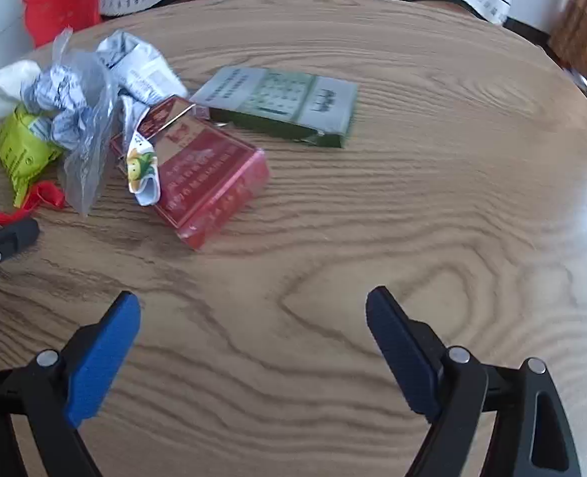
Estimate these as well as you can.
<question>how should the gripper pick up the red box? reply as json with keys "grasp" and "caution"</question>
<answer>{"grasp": "close the fingers gently on two opposite sides of the box", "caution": "move the crumpled wrapper resting against it out of the way first"}</answer>
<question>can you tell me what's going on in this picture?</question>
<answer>two gripper fingers with blue pads are open over a wood-grain table. a red box and a green box sit toward the upper left, next to a pile of crumpled wrappers and clear plastic. most of the right side of the table is empty.</answer>
<question>I want to know how far the green box at column 283, row 103 is from the camera.</question>
<answer>approx. 17.9 centimeters</answer>
<question>How far from the camera would you say the red box at column 203, row 179 is?</question>
<answer>approx. 14.0 centimeters</answer>
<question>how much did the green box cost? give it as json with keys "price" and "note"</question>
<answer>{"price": null, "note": "can't tell what it cost from a photo"}</answer>
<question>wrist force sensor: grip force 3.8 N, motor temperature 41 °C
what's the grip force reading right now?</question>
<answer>the grip force is reading 3.8 N.</answer>
<question>Tell me how far into the scene the point at column 72, row 290 sits, measured from the camera.</question>
<answer>approx. 13.7 centimeters</answer>
